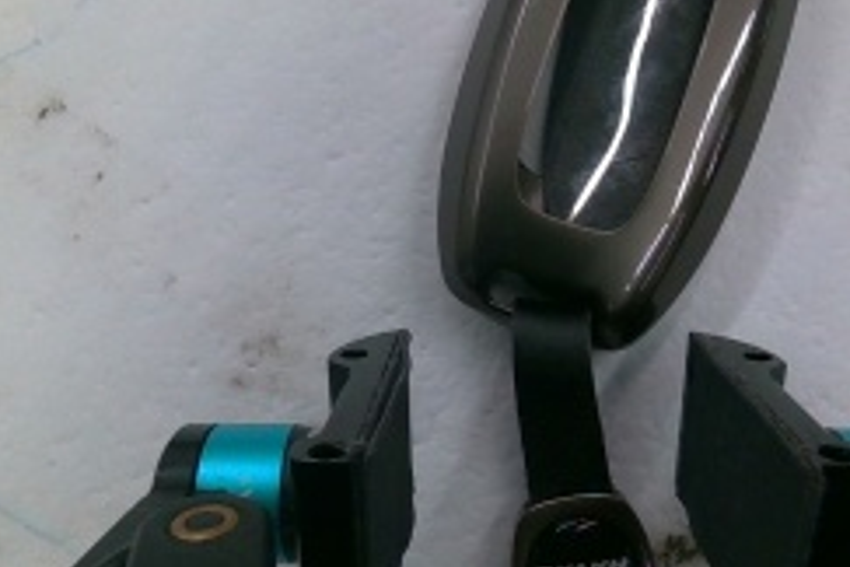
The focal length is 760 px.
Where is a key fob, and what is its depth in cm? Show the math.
Location: (627, 50)
Edge pixels: (465, 70), (750, 156)
Span in the image = √((750 − 465)² + (156 − 70)²) = 298 px
Actual span ≈ 4.2 cm
Distance = focal length × actual span / span in the image = 760 × 4.2 / 298 = 10.7 cm
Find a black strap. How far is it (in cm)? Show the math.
Location: (564, 460)
Edge pixels: (546, 306), (570, 493)
Span in the image = √((570 − 546)² + (493 − 306)²) = 189 px
Actual span ≈ 2.7 cm
Distance = focal length × actual span / span in the image = 760 × 2.7 / 189 = 10.9 cm
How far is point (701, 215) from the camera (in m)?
0.103
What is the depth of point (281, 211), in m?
0.122
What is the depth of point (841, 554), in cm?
7.0
